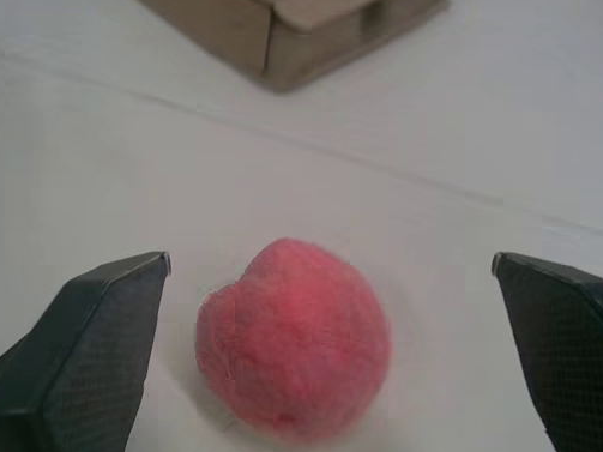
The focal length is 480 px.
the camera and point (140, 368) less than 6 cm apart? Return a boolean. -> false
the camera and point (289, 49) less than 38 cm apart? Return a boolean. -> true
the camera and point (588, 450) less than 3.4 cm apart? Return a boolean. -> false
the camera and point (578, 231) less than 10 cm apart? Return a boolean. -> false
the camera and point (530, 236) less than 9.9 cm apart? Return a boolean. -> false
